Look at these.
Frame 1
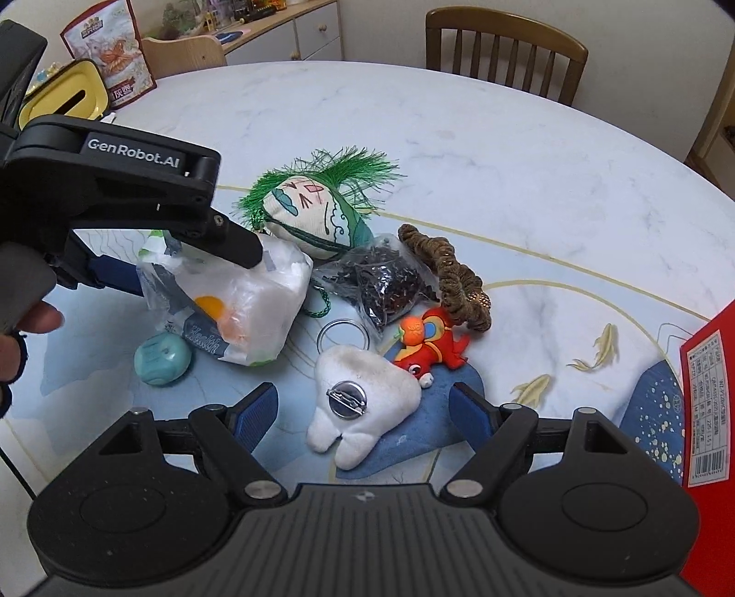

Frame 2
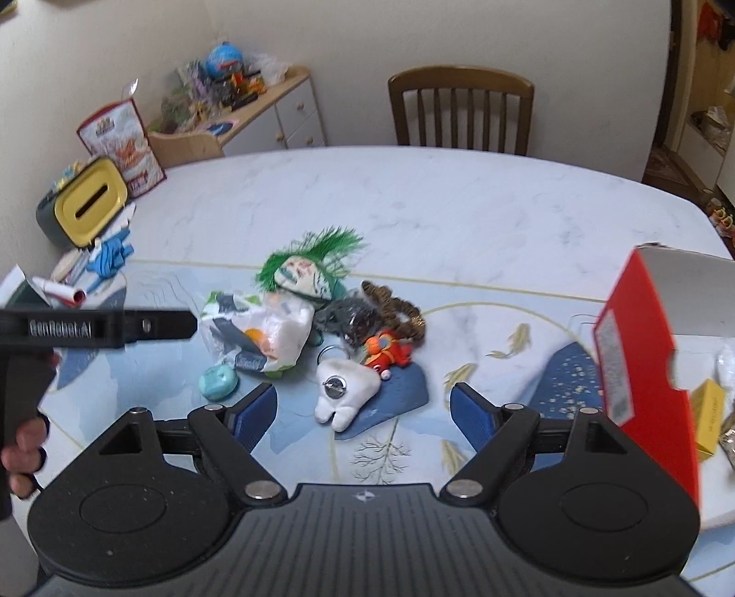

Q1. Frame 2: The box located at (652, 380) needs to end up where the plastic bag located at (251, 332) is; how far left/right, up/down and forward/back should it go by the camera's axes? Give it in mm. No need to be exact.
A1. Left 280mm, up 28mm, forward 99mm

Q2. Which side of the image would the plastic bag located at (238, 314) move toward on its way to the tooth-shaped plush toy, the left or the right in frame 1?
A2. Right

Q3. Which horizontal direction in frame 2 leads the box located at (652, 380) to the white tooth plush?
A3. Left

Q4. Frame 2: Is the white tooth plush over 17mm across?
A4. Yes

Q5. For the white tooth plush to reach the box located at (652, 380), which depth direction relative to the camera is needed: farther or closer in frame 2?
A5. Closer

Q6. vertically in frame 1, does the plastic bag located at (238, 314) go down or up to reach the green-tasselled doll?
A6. Up

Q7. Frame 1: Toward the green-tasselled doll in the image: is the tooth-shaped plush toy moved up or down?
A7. Up

